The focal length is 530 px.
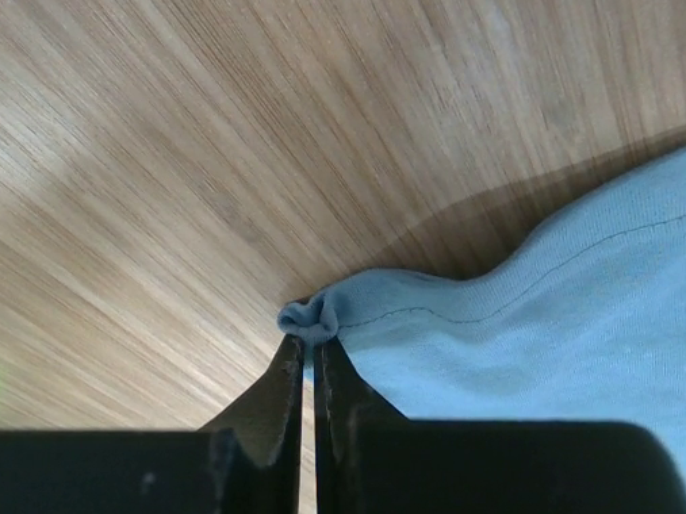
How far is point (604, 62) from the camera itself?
9.5 cm

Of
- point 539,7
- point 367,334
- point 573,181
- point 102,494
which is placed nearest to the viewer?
point 102,494

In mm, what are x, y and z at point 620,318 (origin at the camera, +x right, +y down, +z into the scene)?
(72, 16, 140)

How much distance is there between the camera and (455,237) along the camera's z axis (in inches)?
4.84

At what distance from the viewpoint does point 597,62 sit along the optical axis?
95 millimetres

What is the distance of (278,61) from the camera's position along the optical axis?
9.5cm

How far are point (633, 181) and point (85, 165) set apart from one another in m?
0.11

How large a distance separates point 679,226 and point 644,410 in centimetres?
8.2

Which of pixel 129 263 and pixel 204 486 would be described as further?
pixel 129 263

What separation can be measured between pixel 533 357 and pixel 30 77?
138 mm

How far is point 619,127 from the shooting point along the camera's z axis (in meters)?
0.10

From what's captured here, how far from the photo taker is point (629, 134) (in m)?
0.10

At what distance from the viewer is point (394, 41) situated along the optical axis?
9.2 cm

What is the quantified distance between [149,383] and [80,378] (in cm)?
2.2

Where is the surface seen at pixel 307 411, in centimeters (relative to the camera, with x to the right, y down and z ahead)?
(-0.6, 2.6, 9.0)

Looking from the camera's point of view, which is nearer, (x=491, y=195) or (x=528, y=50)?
(x=528, y=50)

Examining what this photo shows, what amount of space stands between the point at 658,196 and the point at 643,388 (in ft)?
0.26

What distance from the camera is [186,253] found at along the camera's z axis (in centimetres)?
12.7

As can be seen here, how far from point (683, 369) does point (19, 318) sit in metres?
0.19

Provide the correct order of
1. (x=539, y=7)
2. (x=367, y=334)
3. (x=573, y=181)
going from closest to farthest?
(x=539, y=7)
(x=573, y=181)
(x=367, y=334)

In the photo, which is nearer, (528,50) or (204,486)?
(204,486)

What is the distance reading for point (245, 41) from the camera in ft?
0.30

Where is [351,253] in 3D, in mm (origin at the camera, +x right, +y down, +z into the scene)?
(2, -1, 126)
